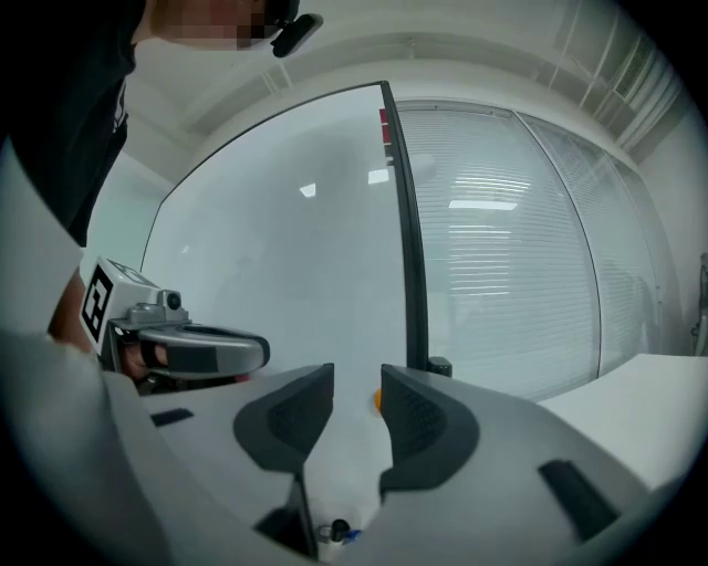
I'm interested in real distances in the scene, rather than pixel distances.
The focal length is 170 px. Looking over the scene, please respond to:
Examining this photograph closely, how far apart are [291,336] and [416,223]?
0.655 ft

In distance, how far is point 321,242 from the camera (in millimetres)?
206

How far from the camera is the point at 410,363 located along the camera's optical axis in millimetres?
146

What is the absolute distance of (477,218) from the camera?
475mm

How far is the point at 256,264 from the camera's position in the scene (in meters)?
0.230

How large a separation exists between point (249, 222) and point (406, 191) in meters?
0.256

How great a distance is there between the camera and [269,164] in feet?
0.897

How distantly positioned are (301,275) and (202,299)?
236 mm

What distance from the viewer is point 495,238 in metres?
0.449

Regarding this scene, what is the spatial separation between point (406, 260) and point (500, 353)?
45.7 centimetres

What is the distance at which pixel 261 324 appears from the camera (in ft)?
0.693

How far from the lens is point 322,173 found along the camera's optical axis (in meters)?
0.229

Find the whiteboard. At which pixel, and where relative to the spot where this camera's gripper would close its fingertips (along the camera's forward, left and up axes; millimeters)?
(289, 286), offset (102, 81, 48)

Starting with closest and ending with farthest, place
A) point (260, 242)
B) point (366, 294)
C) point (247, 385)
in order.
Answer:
point (247, 385) → point (366, 294) → point (260, 242)

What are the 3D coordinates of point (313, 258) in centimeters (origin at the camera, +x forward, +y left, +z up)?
(20.6, 5.4, 3.2)

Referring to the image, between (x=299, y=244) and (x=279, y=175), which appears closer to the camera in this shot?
(x=299, y=244)

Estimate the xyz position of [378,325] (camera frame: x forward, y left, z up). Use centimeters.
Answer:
(17.3, -2.3, -4.5)

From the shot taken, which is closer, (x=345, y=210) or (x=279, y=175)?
(x=345, y=210)

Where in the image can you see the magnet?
(377, 401)
